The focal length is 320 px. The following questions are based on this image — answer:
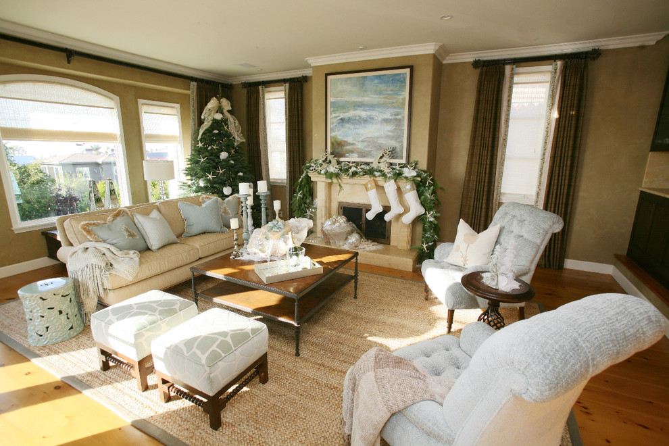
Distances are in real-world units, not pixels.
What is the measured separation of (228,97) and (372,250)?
416cm

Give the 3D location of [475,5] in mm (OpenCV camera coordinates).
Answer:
(1238, -1915, 2850)

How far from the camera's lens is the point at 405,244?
4434 millimetres

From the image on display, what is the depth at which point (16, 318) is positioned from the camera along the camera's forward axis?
288 cm

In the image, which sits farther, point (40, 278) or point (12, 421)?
point (40, 278)

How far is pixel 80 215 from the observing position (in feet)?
10.2

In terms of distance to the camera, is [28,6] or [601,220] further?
[601,220]

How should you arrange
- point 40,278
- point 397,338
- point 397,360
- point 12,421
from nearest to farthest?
point 397,360, point 12,421, point 397,338, point 40,278

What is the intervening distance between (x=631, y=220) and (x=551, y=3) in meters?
2.81

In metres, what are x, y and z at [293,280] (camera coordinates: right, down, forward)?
(-0.33, 0.46, 2.59)

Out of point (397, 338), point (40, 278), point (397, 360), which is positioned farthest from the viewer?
point (40, 278)

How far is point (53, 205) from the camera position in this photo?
14.0ft

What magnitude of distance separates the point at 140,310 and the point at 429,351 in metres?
1.86

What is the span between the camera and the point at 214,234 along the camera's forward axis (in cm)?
402

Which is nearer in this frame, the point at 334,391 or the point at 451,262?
the point at 334,391

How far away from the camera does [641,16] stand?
3041 mm

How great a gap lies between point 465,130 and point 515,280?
2905 millimetres

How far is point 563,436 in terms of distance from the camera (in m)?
1.79

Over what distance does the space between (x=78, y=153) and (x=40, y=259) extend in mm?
1478

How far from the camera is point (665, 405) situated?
204 cm

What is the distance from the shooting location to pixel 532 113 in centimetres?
424

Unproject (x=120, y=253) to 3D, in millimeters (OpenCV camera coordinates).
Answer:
(-1915, 275, 2904)

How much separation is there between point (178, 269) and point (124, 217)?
2.40ft
